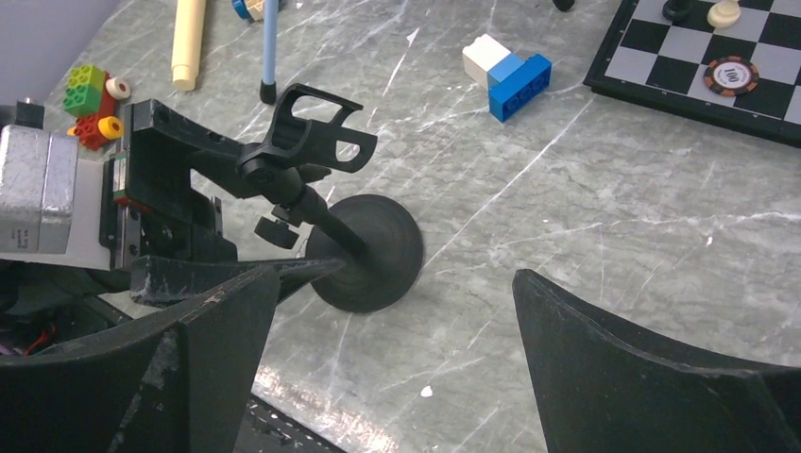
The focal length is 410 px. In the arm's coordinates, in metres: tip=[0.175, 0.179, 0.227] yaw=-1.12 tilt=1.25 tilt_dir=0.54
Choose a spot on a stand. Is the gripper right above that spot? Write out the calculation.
Stand: at (368, 249)
Where the gripper would land: (465, 336)
Gap right in the image: about -0.084 m
Gap up in the image: about 0.079 m
Image right, in the arm's axes = (cos(yaw), sin(yaw)) = (cos(-1.12), sin(-1.12)) = (0.436, -0.900)
Image up, in the arm's axes = (-sin(yaw), cos(yaw)) = (0.900, 0.436)
Move = gap right * image right + gap up * image up = -0.084 * (0.436, -0.900) + 0.079 * (0.900, 0.436) = (0.034, 0.110) m
Target = tip + move = (0.175, 0.179) + (0.034, 0.110) = (0.209, 0.289) m
Length of the move = sqrt(0.034^2 + 0.110^2) = 0.115 m
Lined up (within 0.02 m)? 0.115 >= 0.02, so no
